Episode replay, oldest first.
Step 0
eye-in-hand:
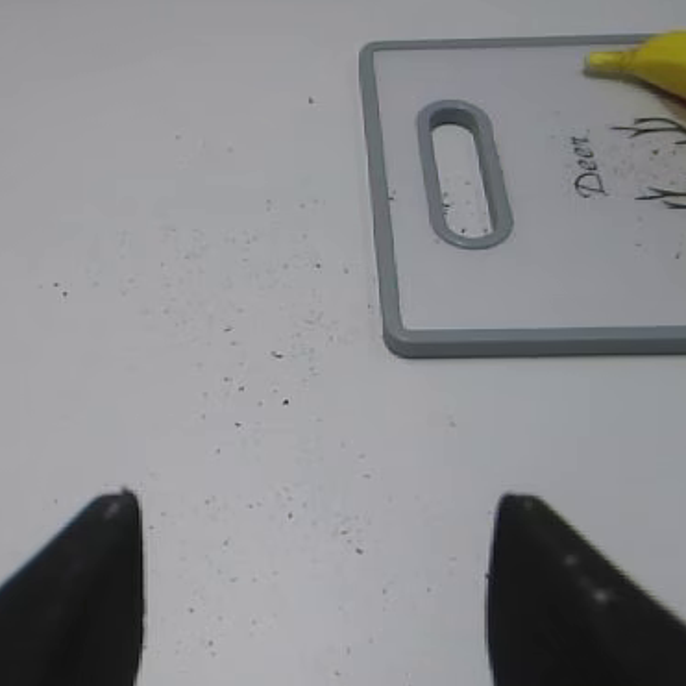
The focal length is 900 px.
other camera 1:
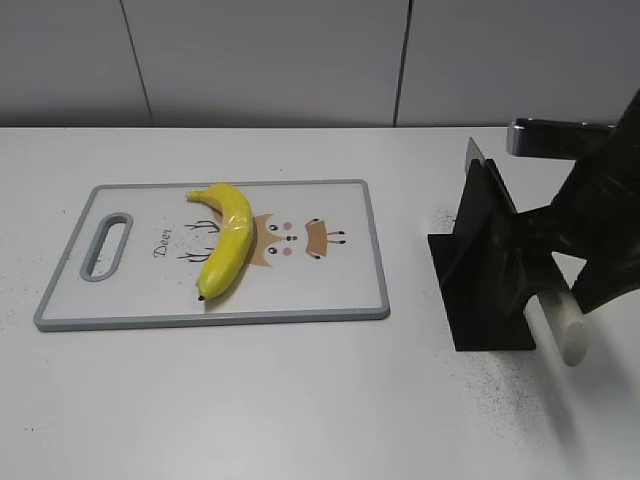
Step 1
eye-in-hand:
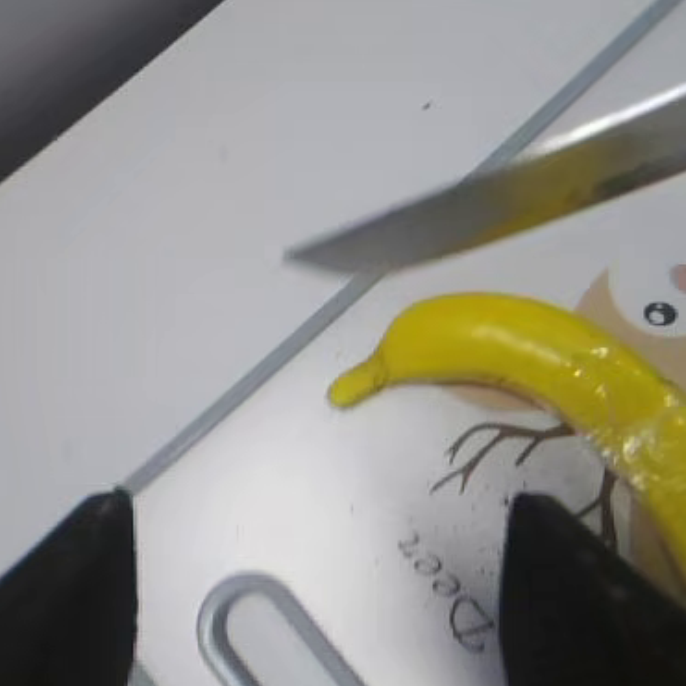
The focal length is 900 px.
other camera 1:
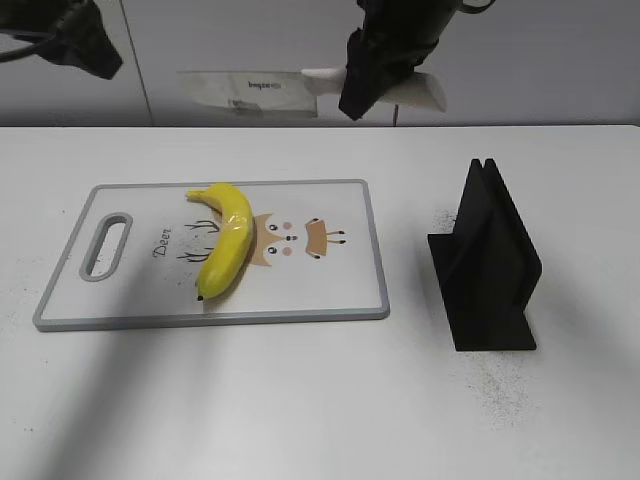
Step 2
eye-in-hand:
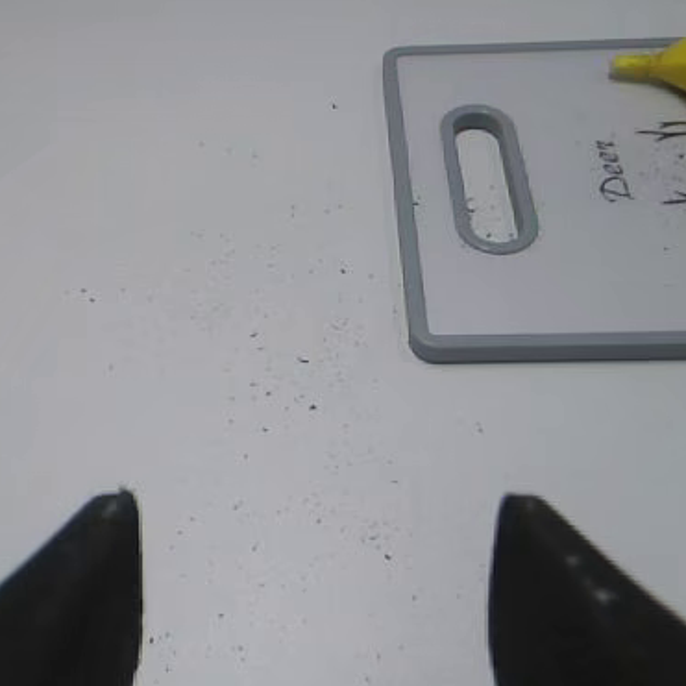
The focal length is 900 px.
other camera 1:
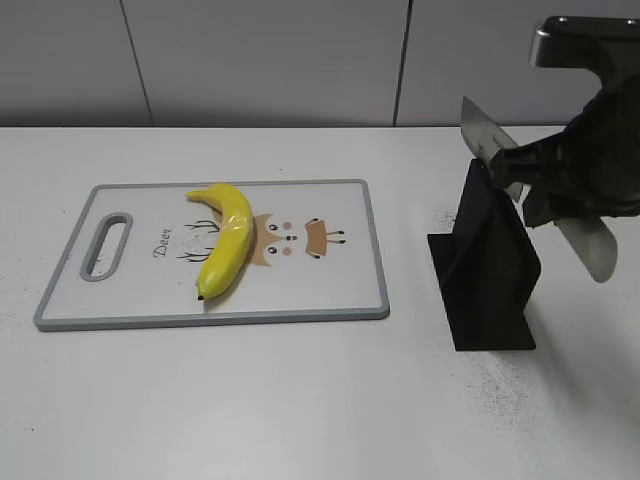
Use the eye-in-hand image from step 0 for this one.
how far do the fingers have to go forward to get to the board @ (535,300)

29.3cm

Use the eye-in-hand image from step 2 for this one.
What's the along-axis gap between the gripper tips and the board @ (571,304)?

29.2cm

